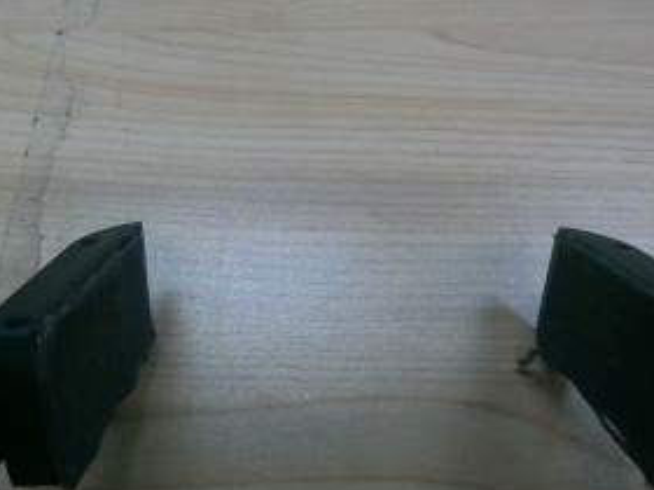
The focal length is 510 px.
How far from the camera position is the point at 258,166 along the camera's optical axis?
0.123 m

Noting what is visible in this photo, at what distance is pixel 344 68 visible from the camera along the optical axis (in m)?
0.138

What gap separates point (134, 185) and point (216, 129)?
0.025 meters

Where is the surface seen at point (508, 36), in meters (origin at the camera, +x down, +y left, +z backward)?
(-0.059, -0.051, -0.145)

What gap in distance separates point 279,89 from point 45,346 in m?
0.093

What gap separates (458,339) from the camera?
0.348ft

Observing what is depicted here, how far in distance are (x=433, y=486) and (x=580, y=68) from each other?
114 millimetres

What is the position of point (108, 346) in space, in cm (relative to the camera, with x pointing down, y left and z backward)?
(1.6, 3.4, -7.7)

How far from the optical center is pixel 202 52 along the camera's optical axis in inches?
5.44

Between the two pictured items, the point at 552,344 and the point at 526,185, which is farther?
the point at 526,185

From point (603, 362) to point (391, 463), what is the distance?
4.2 centimetres

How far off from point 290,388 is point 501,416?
0.041 metres

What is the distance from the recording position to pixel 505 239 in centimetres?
11.7

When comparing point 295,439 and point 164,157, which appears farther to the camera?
point 164,157

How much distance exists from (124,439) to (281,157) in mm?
71

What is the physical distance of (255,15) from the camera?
0.145 m

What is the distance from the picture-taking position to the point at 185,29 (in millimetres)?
142

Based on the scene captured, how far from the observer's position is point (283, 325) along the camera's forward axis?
0.106 meters

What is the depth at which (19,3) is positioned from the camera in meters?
0.145

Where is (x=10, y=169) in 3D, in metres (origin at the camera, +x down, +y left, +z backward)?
(-0.019, 0.078, -0.120)
